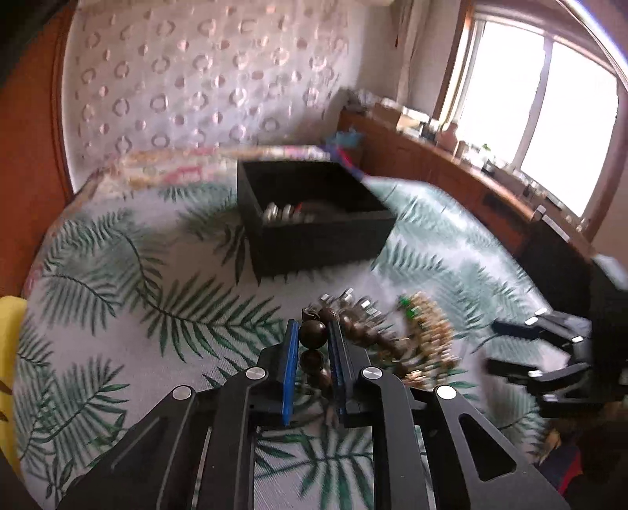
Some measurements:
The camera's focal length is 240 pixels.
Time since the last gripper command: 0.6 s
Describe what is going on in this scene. A black gripper reaches over a bed covered with a green leaf-print sheet, with its jaws near a pile of beaded jewellery. An open black box sits behind the pile, and a second gripper is visible at the right. A wooden counter with assorted items runs below a bright window in the background.
Please estimate how far the spot at pixel (225, 111) lies from the long brown wooden cabinet near (451, 172). (in metres) Reply in plain English. Looks like 1.70 m.
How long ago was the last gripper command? 0.6 s ago
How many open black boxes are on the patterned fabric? There is one open black box on the fabric.
What's the distance to the long brown wooden cabinet near (451, 172) from the camera position in metres? Reply in plain English. It's 1.18 m away.
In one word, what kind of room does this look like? Bedroom
